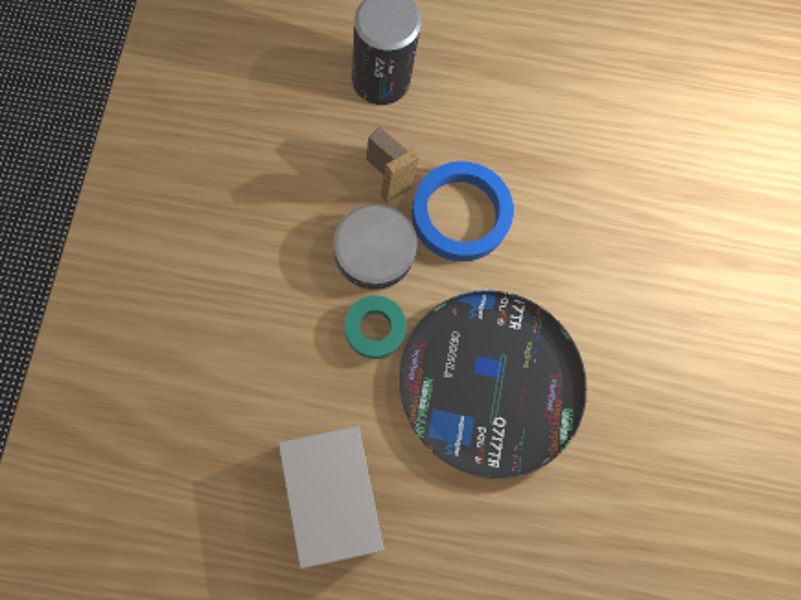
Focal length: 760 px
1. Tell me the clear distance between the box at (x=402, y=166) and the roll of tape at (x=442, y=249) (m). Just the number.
0.008
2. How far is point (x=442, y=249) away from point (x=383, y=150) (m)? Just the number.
0.118
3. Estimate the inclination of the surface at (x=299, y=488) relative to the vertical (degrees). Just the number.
90
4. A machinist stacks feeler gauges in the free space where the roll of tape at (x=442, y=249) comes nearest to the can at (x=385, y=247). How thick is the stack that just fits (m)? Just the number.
0.007
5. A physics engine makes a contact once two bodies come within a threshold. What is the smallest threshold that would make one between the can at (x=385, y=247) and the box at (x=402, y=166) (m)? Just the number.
0.014
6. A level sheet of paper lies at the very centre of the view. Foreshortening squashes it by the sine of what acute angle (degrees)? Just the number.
76
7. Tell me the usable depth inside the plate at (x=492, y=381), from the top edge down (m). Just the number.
0.013
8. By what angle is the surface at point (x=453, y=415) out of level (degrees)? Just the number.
0
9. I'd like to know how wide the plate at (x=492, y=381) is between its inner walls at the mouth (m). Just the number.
0.182
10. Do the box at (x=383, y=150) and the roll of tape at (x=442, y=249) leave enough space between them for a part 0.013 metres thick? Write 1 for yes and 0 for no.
1
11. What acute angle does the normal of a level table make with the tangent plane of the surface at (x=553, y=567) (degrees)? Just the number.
90
